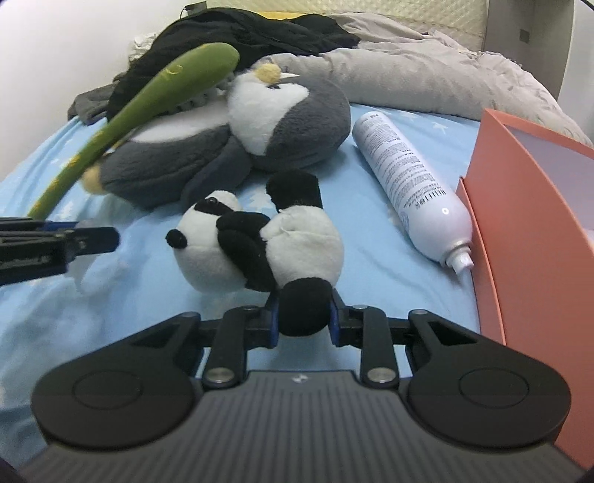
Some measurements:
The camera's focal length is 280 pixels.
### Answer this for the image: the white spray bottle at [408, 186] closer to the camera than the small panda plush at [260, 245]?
no

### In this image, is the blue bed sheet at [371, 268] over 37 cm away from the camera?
no

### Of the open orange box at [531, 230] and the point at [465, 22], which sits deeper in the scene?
The point at [465, 22] lies farther out.

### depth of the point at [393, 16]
Roughly 121.4 cm from the viewpoint.

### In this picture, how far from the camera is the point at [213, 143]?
It's 25.8 cm away.

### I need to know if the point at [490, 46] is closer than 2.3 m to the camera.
yes

